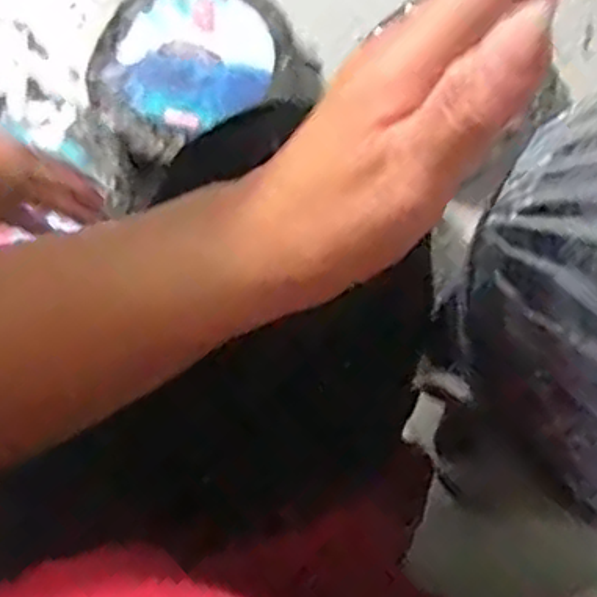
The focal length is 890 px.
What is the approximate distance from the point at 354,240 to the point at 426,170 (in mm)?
37

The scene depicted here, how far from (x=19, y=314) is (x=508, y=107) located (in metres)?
0.194

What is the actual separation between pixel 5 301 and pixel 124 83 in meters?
0.624

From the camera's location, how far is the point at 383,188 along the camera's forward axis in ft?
0.902

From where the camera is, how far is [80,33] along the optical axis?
99.7cm

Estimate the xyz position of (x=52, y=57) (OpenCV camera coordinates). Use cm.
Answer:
(-26.4, -26.5, 99.4)

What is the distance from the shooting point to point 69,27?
3.276 ft

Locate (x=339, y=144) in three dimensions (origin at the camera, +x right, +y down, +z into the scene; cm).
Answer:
(1.4, -5.0, 28.8)

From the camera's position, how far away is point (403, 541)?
59.8 cm

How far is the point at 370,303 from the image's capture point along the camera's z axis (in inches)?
21.00

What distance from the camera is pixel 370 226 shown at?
11.09 inches

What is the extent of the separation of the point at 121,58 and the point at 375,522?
1.879 ft

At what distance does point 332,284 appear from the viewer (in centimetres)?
31.5

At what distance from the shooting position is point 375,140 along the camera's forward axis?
277 mm

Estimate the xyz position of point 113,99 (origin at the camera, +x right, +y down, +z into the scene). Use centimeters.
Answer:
(-18.3, -20.3, 91.8)

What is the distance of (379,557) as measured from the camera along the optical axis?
1.897 ft

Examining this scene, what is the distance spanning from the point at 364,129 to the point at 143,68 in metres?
0.691
